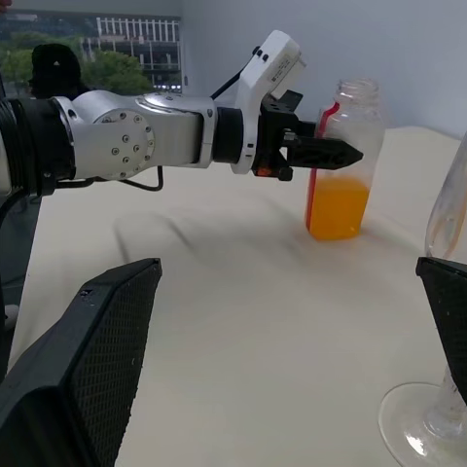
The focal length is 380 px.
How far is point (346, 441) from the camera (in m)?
0.210
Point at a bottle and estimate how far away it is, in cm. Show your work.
Pixel: (339, 192)
Edge pixels: (335, 240), (357, 80)
Size in the image = √((357 − 335)² + (240 − 80)²) = 162 px
Real size ≈ 16.1 cm
Depth = focal length × real size / size in the image = 380 × 16.1 / 162 = 37.8 cm
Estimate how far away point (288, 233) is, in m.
0.422
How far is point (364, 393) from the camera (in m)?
0.238
